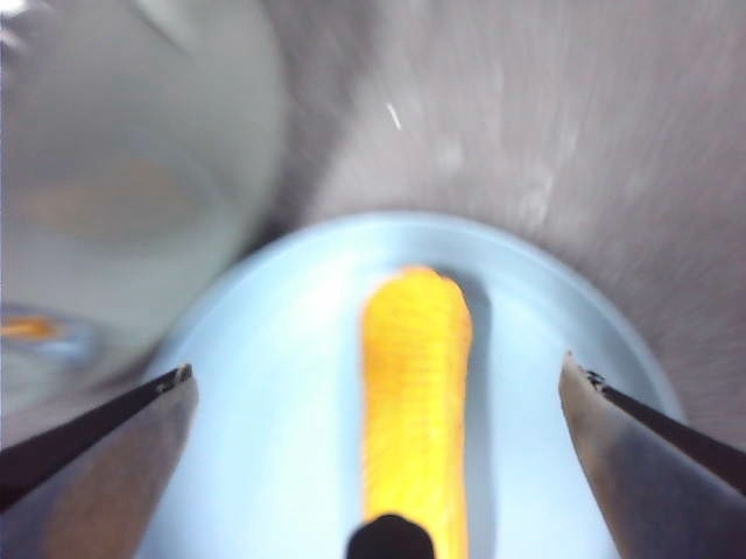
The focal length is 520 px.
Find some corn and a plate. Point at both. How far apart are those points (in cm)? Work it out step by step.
Corn: at (415, 317), depth ≈ 18.1 cm
Plate: at (275, 509), depth ≈ 9.6 cm
Gap across the image ≈ 4.2 cm
Depth gap = 18.1 - 9.6 = 8.5 cm
Straight-line distance = √(gap across the image² + depth gap²) = √(4.2² + 8.5²) = 9.5 cm
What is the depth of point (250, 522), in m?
0.083
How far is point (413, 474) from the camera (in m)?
0.168
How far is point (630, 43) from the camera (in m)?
0.237
